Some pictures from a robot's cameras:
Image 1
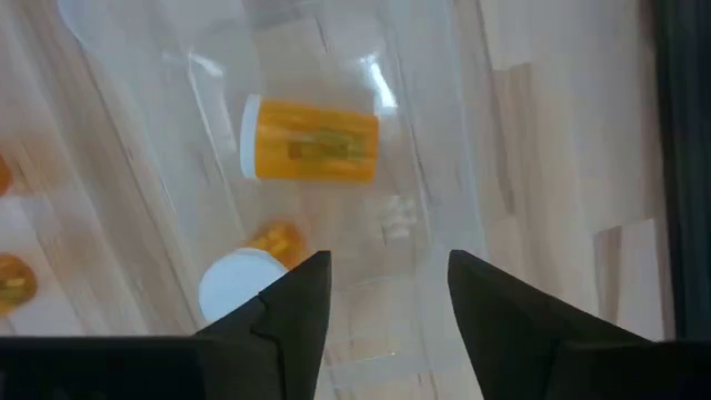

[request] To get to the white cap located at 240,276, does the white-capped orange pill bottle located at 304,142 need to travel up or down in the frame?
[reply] Down
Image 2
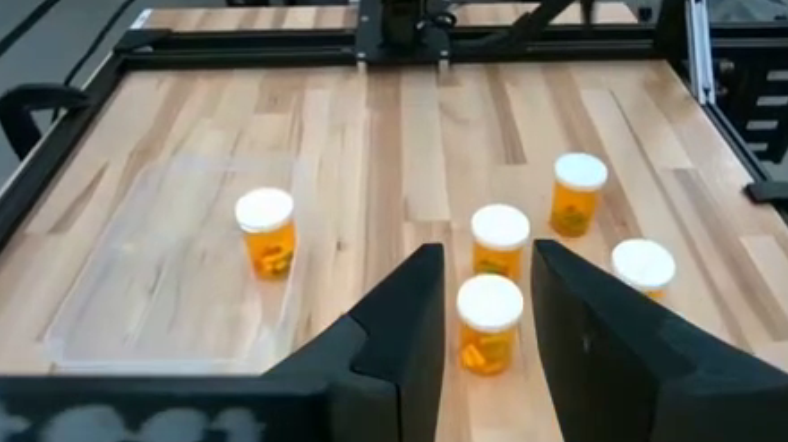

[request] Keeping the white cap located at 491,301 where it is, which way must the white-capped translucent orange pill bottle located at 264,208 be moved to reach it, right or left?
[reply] Right
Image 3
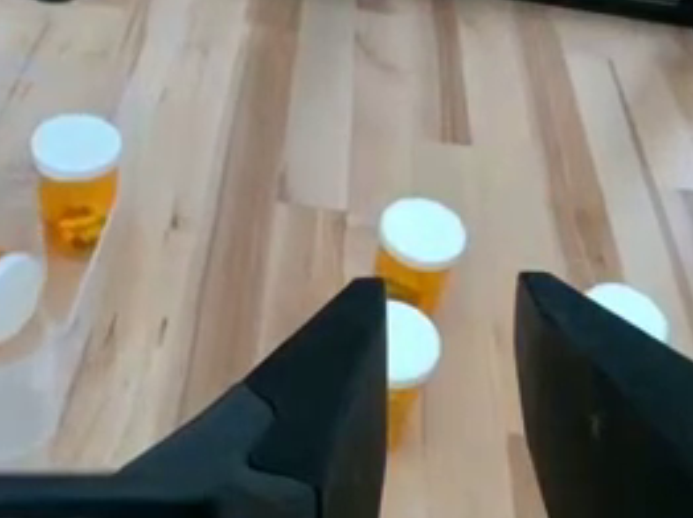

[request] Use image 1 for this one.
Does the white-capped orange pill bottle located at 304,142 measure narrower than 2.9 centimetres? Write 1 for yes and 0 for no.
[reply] 0
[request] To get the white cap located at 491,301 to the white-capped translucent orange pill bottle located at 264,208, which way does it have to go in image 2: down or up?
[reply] Up
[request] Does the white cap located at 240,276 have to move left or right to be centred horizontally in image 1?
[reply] Right
